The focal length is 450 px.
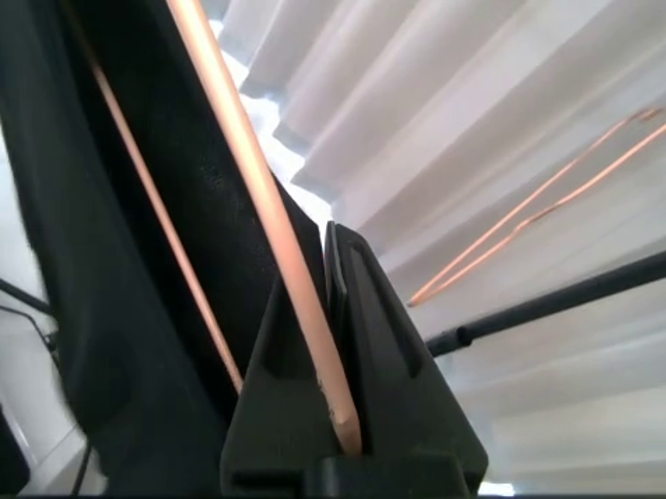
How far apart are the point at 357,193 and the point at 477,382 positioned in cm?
62.0

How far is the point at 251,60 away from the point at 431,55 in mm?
657

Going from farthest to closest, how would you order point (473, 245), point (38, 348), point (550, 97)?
point (473, 245) > point (550, 97) > point (38, 348)

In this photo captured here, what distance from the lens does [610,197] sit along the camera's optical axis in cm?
88.3

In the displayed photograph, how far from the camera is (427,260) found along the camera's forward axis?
4.029 ft

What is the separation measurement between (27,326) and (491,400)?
1.106 meters

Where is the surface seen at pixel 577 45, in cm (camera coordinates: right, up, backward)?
(42.1, 35.5, -82.8)

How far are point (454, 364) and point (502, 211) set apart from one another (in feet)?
1.570

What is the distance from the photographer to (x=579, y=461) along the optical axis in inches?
42.96

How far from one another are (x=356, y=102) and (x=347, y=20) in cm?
20.8

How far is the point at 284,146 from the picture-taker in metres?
1.498

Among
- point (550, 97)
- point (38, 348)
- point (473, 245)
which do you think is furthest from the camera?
point (473, 245)

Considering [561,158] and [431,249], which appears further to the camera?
[431,249]

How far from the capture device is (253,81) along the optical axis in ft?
4.883

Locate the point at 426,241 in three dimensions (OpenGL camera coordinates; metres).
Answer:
(0.240, 0.022, -1.225)

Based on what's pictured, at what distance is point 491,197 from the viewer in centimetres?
105.7

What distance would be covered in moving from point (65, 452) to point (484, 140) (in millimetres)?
1008

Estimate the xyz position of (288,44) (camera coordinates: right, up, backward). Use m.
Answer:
(-0.136, 0.623, -1.365)

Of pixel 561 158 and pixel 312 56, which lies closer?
pixel 561 158

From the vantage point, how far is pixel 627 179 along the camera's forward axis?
0.852m

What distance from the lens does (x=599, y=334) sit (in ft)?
3.211

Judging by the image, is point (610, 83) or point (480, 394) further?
point (480, 394)

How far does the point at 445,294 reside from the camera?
123.8 cm
